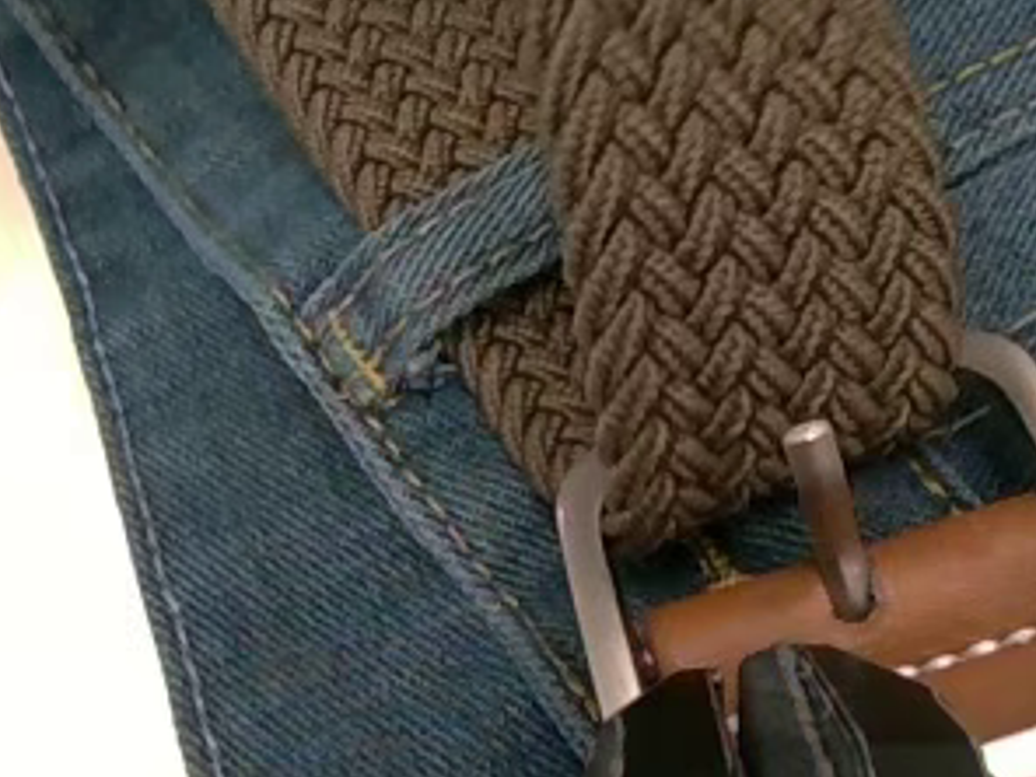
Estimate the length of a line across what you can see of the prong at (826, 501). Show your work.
Physical size ≈ 1.5 cm
Opposite edges: (805, 422), (857, 618)
Size in the image = sqrt((857 - 805)^2 + (618 - 422)^2) = 203 px
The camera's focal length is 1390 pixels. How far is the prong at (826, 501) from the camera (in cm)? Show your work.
Depth = focal length * physical size / size in the image = 1390 * 1.5 / 203 = 10.3 cm
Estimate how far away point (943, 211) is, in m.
0.102
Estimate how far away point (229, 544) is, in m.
0.131
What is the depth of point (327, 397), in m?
0.122
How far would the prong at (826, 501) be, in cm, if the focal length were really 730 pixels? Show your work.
Depth = focal length * physical size / size in the image = 730 * 1.5 / 203 = 5.4 cm
